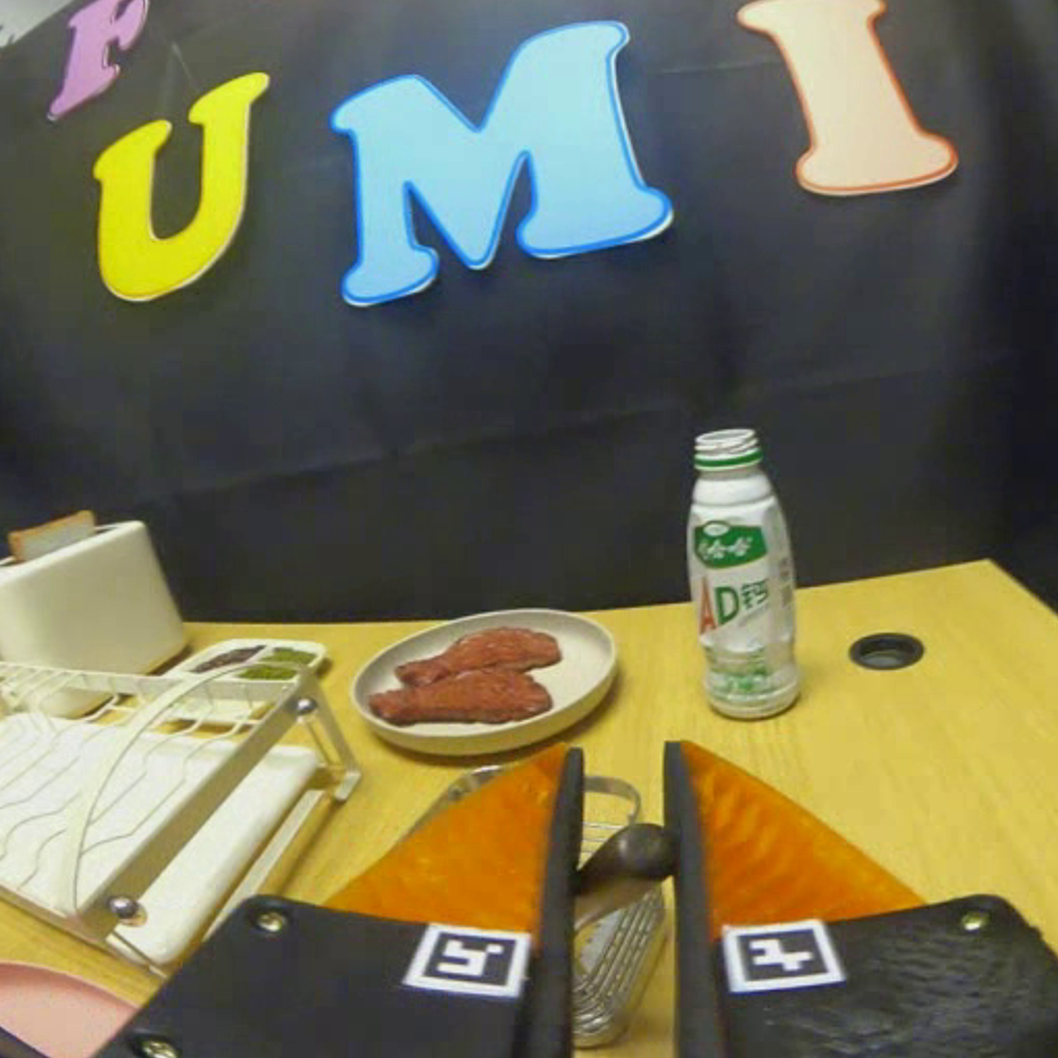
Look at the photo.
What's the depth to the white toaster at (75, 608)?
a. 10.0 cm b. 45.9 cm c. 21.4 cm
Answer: b.
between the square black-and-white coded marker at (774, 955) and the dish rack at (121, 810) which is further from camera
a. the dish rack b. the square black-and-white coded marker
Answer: a.
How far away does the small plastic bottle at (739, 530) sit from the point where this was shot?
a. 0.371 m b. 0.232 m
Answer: a.
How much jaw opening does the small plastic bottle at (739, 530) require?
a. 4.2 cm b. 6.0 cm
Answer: b.
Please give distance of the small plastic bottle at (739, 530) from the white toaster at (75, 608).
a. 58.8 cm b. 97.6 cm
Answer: a.
